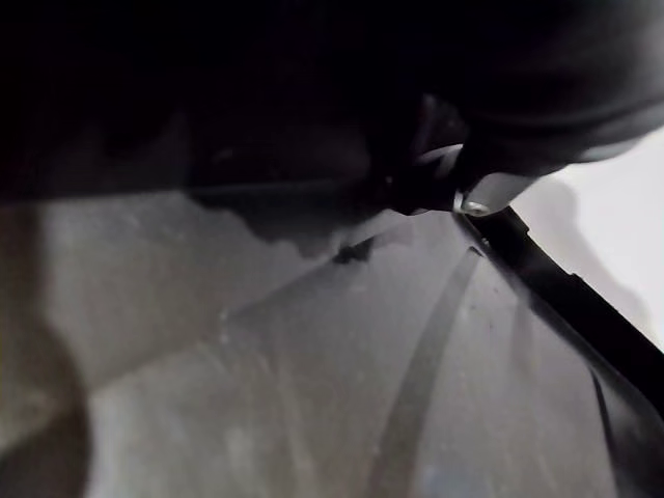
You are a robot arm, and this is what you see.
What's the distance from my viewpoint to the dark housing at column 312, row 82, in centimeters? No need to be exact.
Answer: 7
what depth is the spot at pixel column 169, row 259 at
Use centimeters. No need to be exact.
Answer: 6
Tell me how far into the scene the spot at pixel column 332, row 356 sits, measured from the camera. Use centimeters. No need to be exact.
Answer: 8
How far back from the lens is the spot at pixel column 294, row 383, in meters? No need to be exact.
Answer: 0.07
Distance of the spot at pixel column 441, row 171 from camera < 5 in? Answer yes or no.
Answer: Yes.
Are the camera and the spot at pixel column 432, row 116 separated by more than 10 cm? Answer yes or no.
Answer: No.
